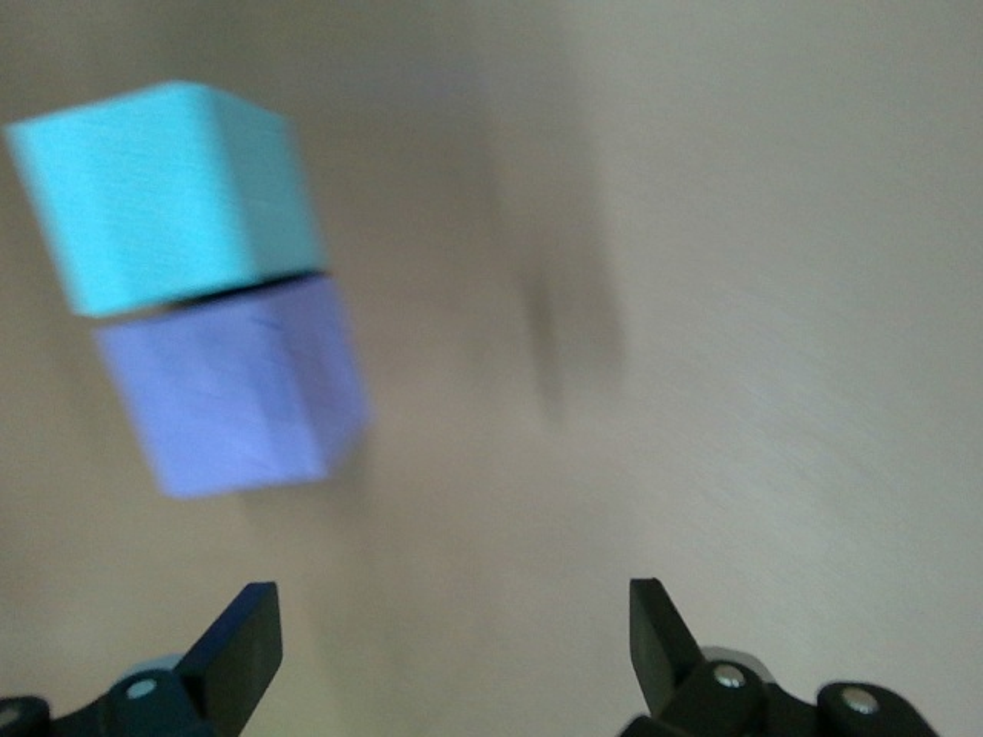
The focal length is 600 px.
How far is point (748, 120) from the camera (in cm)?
19.9
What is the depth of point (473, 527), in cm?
25.9
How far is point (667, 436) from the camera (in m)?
0.233
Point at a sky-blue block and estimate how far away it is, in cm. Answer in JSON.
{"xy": [165, 188], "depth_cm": 17.7}
